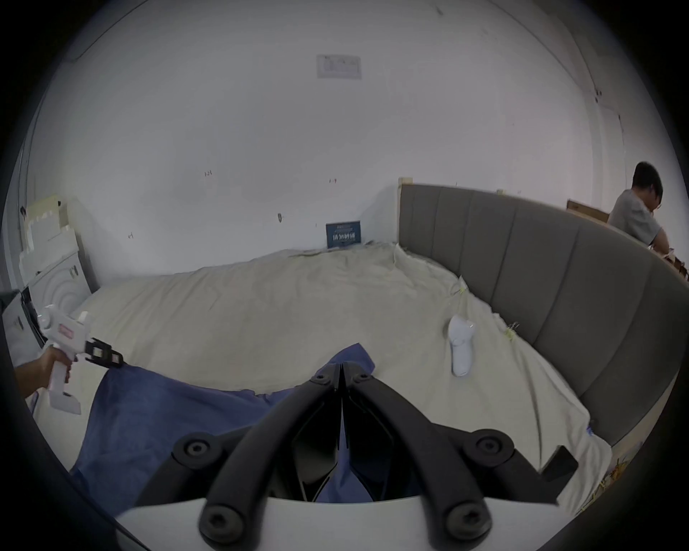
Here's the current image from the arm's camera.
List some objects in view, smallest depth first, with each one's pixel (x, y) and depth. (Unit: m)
- white handheld device: [461, 331]; 0.353 m
- dark blue sign: [344, 234]; 1.044 m

